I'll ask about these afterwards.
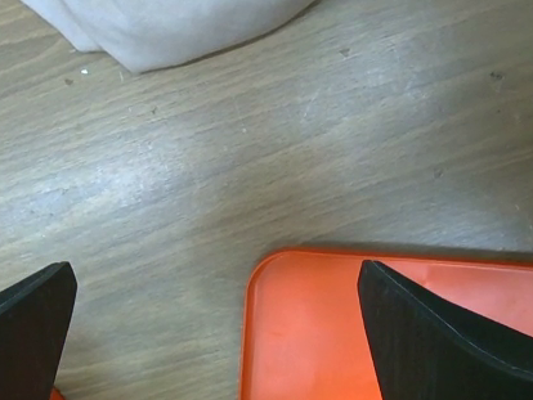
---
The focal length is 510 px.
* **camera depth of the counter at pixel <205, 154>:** 9.3 inches
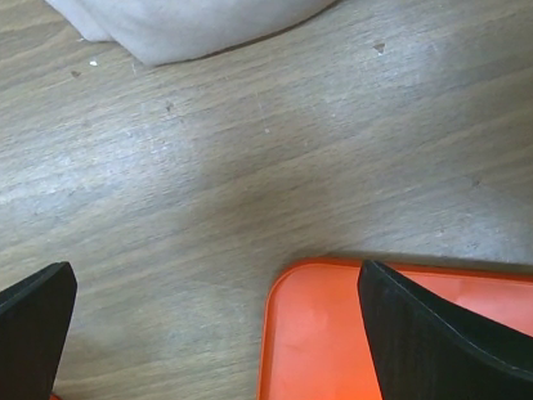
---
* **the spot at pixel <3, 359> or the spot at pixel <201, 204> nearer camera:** The spot at pixel <3, 359>
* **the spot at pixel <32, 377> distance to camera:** 4.5 inches
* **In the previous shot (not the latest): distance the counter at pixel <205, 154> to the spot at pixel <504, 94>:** 5.3 inches
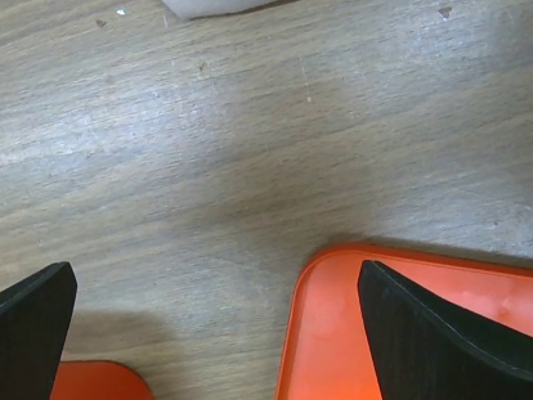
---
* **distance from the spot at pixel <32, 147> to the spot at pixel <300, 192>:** 4.5 inches
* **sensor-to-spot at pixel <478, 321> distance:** 3.9 inches
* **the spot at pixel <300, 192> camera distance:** 7.9 inches
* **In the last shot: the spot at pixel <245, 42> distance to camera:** 7.6 inches
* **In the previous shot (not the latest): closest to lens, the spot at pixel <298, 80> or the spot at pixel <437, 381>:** The spot at pixel <437, 381>
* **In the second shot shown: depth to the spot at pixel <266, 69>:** 8.3 inches
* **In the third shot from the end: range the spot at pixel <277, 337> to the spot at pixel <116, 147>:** 4.7 inches
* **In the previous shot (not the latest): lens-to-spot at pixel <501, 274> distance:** 8.6 inches
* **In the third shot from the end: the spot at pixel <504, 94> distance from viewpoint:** 8.9 inches
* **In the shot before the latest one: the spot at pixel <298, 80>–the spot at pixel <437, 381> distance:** 5.7 inches
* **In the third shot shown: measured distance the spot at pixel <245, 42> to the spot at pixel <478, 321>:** 5.3 inches
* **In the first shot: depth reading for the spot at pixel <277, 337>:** 9.5 inches
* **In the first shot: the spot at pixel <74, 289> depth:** 5.9 inches
